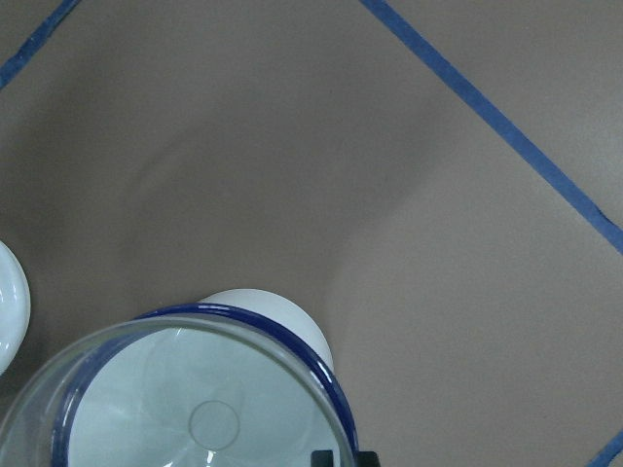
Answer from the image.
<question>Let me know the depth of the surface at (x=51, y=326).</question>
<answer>0.255 m</answer>
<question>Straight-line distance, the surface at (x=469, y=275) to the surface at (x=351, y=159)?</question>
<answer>0.091 m</answer>
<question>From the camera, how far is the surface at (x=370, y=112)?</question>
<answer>0.249 m</answer>
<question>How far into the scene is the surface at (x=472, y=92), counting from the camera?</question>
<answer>0.248 m</answer>
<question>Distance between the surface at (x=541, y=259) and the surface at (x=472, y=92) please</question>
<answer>0.099 m</answer>
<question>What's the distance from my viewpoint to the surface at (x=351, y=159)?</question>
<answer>0.250 m</answer>
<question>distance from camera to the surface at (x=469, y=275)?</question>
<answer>0.249 m</answer>
